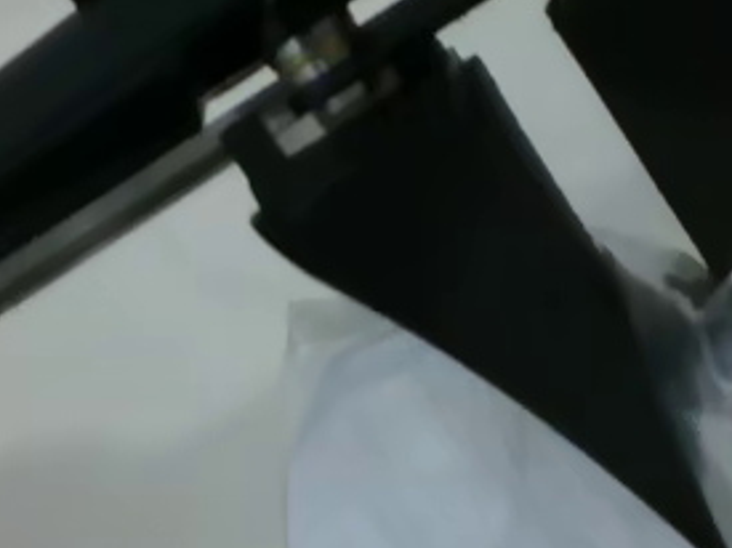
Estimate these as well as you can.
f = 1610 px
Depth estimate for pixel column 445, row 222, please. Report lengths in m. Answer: 0.182 m
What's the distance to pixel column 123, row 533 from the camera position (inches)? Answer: 17.2 in
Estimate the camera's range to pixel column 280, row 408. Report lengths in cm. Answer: 42.9 cm
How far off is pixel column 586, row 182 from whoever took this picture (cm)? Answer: 41.1 cm
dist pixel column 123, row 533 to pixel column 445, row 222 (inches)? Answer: 10.8 in
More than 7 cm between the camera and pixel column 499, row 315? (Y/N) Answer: Y
